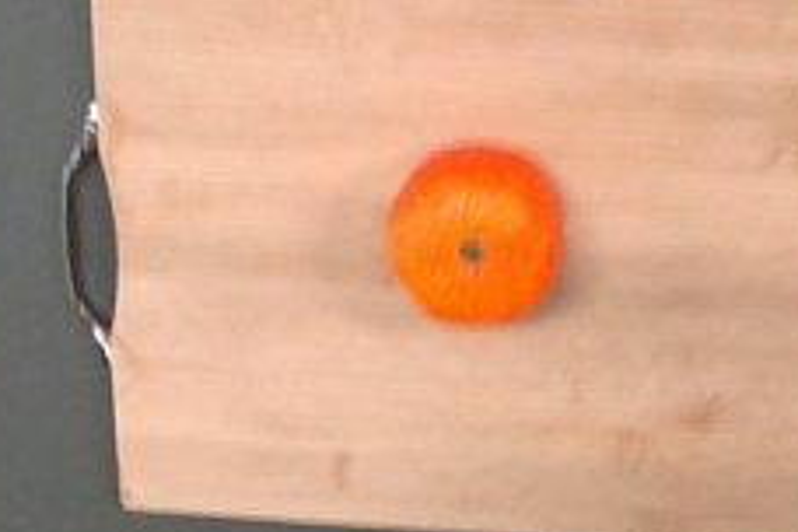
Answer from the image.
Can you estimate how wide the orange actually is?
6.2cm

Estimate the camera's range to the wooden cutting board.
52.5cm

